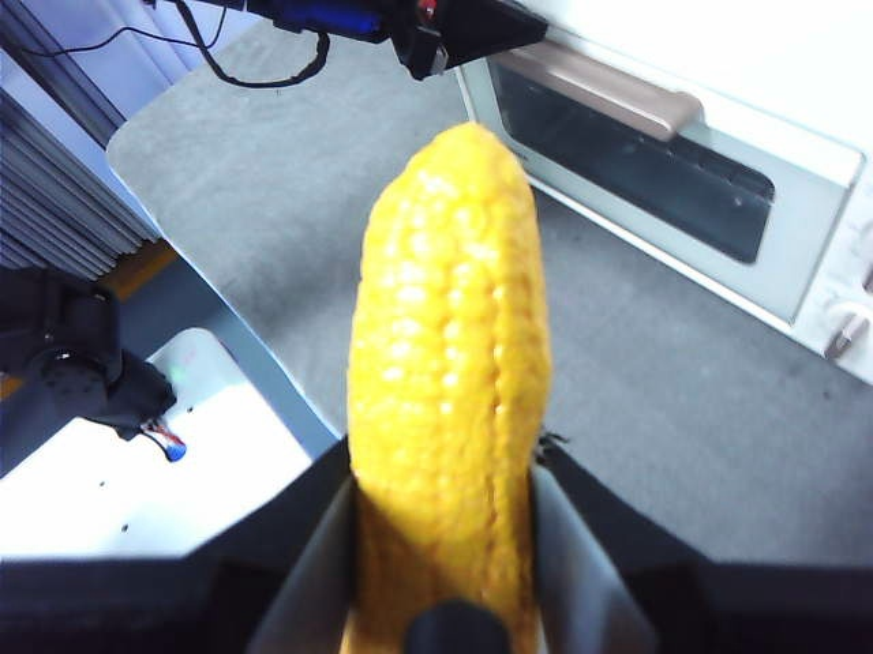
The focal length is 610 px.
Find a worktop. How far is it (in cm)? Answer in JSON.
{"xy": [655, 410], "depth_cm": 43.6}
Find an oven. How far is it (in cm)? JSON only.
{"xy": [709, 179], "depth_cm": 35.6}
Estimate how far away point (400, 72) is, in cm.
68.4
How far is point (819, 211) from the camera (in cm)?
31.7
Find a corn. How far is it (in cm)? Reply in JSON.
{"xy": [449, 395], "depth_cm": 9.6}
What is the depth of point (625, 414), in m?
0.44
